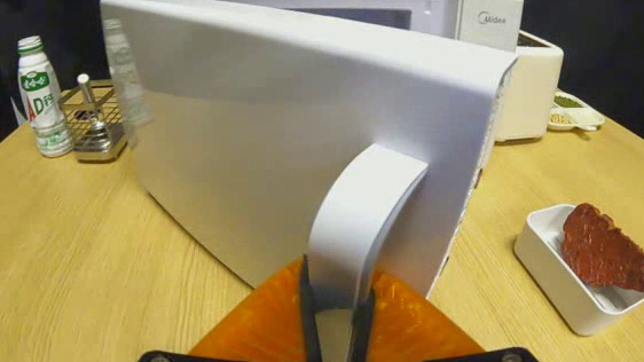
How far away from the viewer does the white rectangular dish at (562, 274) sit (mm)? 265 mm.
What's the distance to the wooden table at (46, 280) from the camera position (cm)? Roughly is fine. Approximately 28 cm.
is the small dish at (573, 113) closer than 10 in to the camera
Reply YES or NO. NO.
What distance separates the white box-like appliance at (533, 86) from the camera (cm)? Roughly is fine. I'd estimate 46 cm.
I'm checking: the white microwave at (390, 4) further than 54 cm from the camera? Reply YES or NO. NO.
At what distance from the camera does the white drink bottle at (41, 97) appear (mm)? 409 mm from the camera.
